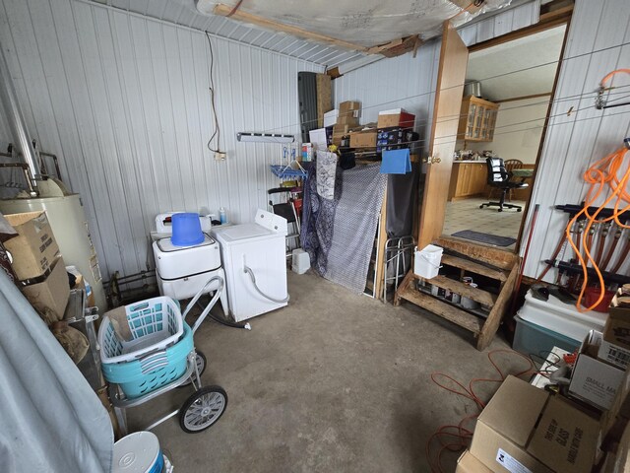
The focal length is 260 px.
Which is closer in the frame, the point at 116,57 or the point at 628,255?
the point at 628,255

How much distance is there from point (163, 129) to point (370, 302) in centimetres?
284

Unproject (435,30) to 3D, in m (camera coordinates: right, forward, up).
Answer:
(1.00, 2.13, 1.71)

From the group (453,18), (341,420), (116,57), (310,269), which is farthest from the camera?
(310,269)

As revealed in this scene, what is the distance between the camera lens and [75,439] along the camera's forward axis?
33.0 inches

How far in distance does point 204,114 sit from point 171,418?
280 cm

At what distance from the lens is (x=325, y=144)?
3406mm

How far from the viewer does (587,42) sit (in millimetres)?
1760

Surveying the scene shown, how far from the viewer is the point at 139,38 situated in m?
2.39

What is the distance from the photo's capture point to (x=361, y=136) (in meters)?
2.95

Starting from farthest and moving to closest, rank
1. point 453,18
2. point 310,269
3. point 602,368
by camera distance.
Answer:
point 310,269 → point 453,18 → point 602,368

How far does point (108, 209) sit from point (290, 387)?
239cm

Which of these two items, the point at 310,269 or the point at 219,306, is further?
the point at 310,269

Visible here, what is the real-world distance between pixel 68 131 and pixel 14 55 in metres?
0.56

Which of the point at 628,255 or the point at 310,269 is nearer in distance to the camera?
the point at 628,255

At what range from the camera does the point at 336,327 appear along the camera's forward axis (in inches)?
93.8

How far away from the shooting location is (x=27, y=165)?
1700mm

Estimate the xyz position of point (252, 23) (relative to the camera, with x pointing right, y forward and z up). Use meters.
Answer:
(-0.47, 1.94, 1.61)

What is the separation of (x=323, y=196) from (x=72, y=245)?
2263 mm

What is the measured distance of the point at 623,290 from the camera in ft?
4.02

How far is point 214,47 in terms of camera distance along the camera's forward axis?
279 centimetres

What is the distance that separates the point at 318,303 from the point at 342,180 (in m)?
1.41

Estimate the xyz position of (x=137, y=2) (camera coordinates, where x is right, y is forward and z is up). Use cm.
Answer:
(-152, 220, 200)
